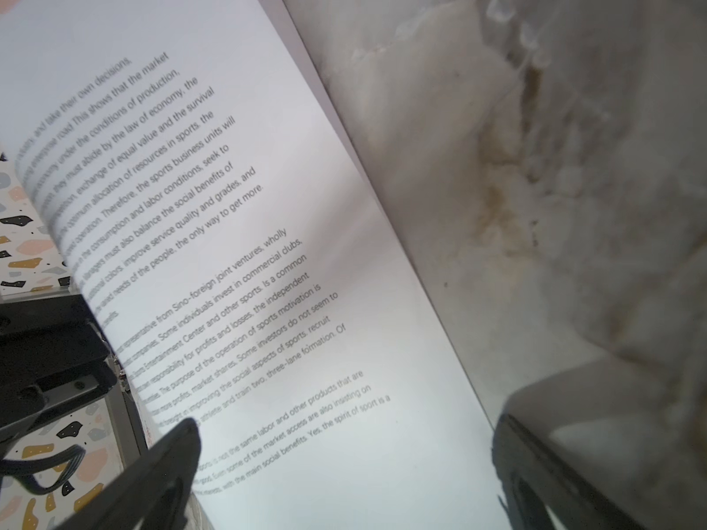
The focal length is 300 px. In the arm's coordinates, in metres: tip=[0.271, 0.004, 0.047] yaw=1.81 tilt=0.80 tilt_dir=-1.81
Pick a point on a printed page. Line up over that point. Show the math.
Printed page: at (199, 190)
Going straight down, the gripper lands at: (390, 396)
Error right in the picture ≈ -0.074 m
Error up in the picture ≈ 0.074 m
Picture right, in the arm's axes = (cos(yaw), sin(yaw)) = (cos(1.81), sin(1.81)) = (-0.237, 0.972)
Picture up, in the arm's axes = (-sin(yaw), cos(yaw)) = (-0.972, -0.237)
Move = error right × picture right + error up × picture up = -0.074 × (-0.237, 0.972) + 0.074 × (-0.972, -0.237) = (-0.054, -0.089) m
Target = tip + move = (0.271, 0.004) + (-0.054, -0.089) = (0.217, -0.085) m
Distance to move = √((-0.054)² + (-0.089)²) = 0.104 m
Lined up before the move (within 0.02 m)? 0.104 ≥ 0.02, so no
